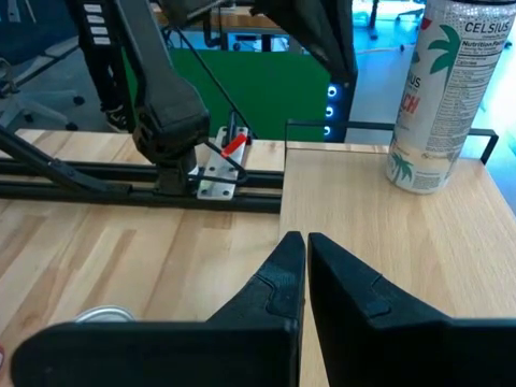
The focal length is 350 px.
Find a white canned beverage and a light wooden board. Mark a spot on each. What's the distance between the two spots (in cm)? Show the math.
White canned beverage: pixel (466, 26), depth ≈ 21.8 cm
Light wooden board: pixel (444, 241), depth ≈ 27.0 cm
Difference across the image ≈ 14.3 cm
Depth difference = 27.0 − 21.8 = 5.2 cm
Total distance = √(difference across the image² + depth difference²) = √(14.3² + 5.2²) = 15.2 cm
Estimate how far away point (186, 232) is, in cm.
47.1
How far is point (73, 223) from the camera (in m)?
0.482
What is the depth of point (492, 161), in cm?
204.8
